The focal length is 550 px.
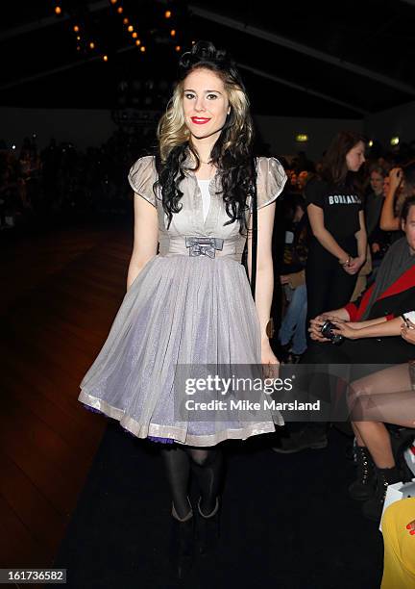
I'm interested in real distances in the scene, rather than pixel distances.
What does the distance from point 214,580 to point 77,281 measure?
456 centimetres

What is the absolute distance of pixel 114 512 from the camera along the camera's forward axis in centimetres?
216

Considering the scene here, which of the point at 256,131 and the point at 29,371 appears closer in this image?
the point at 256,131

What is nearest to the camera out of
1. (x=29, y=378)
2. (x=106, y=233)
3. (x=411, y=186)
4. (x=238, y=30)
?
(x=411, y=186)

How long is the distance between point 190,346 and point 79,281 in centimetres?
451

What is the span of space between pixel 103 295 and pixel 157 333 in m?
3.76

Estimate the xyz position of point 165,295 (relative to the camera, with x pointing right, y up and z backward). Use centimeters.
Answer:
(-14, 0, -181)

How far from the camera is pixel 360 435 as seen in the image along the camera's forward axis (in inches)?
86.7

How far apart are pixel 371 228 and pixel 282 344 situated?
5.00 ft

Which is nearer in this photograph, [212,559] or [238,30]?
[212,559]

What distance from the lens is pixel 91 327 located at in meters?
4.41

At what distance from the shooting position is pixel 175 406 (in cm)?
169

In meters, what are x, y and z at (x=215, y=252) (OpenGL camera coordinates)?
(0.03, 0.14, -1.85)

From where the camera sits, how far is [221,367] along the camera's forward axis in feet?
5.76

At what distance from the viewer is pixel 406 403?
2045mm

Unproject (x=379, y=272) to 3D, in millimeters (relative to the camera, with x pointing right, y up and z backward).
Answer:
(807, 101, -2564)

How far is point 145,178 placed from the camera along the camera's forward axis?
6.09 feet

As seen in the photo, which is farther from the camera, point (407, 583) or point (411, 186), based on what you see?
point (411, 186)

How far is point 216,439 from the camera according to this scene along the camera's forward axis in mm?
1690

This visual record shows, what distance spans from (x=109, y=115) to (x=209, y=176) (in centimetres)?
1754

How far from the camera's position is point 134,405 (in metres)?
1.73

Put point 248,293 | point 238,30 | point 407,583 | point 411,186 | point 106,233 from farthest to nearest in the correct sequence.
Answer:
1. point 238,30
2. point 106,233
3. point 411,186
4. point 248,293
5. point 407,583

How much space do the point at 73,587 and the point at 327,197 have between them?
2.54 metres
